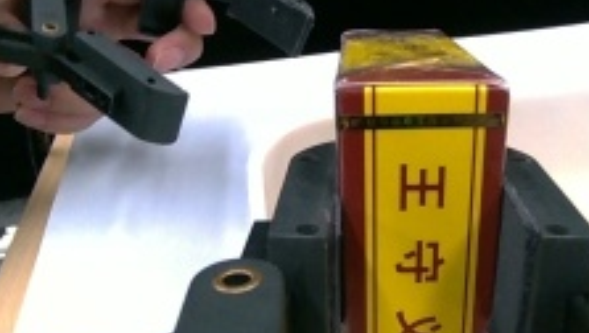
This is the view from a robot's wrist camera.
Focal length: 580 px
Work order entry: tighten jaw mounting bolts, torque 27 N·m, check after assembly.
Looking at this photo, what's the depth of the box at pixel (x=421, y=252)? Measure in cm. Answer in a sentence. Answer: The box at pixel (x=421, y=252) has a depth from the camera of 8.8 cm.
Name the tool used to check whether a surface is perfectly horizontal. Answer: A spirit level is used to check that.
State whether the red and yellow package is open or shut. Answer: The package looks shut.
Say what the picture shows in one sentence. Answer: The picture shows a dark gripper around a red and yellow box with Chinese characters, with a person's hands and other dark parts in the background.
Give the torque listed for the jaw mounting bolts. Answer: The listed torque is 27 N·m.
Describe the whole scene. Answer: A red and yellow box with dark red Chinese characters is held between two dark gripper jaws above a white surface. At the upper left, a person's hands are next to more dark mechanical parts. The background at the top is black.
